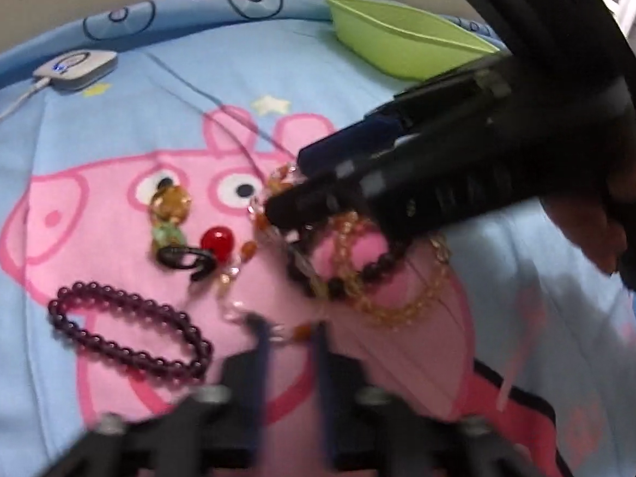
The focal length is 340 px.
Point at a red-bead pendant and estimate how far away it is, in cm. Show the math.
Location: (219, 239)
Endpoints: (206, 230), (231, 253)
Apparent span = sqrt((231 - 206)^2 + (253 - 230)^2) = 34 px
True span: about 1.4 cm
Depth = focal length * true span / apparent span = 340 * 1.4 / 34 = 14.0 cm
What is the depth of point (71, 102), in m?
0.215
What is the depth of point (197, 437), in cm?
6.5
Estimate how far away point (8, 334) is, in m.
0.109
